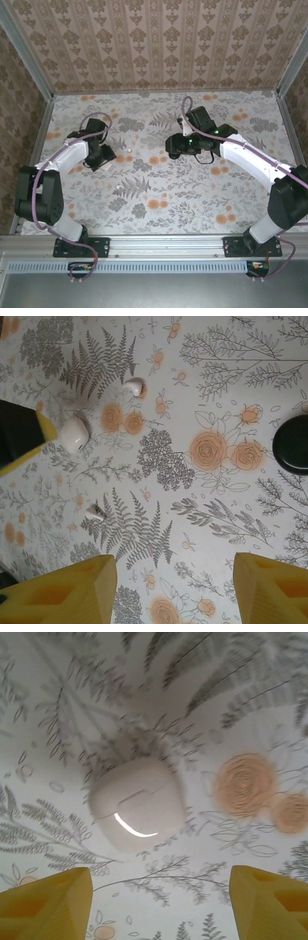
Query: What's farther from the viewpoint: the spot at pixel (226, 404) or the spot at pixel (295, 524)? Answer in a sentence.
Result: That's the spot at pixel (226, 404).
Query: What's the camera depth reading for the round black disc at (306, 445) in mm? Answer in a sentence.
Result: I'd estimate 186 millimetres.
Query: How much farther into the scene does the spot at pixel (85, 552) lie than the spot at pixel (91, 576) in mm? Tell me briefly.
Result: Something like 292 millimetres.
